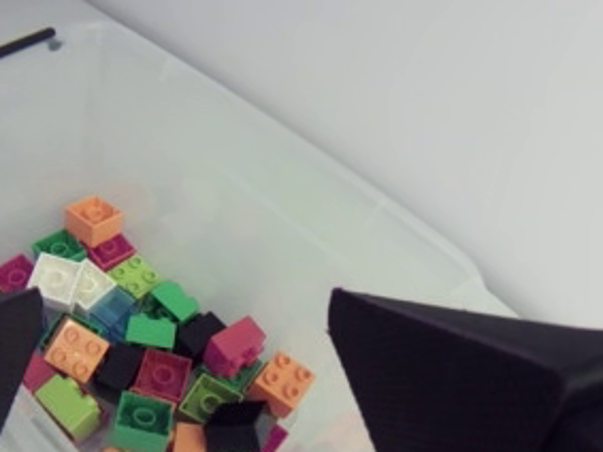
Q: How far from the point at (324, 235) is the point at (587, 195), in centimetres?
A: The distance is about 29.1 centimetres.
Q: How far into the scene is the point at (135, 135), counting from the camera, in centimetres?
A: 28.4 centimetres.
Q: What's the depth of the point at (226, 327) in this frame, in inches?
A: That's 12.7 inches.
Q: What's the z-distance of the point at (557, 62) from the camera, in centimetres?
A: Its depth is about 35.1 centimetres.
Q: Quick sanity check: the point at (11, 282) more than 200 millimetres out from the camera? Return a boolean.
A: True
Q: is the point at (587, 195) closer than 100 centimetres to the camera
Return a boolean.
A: True
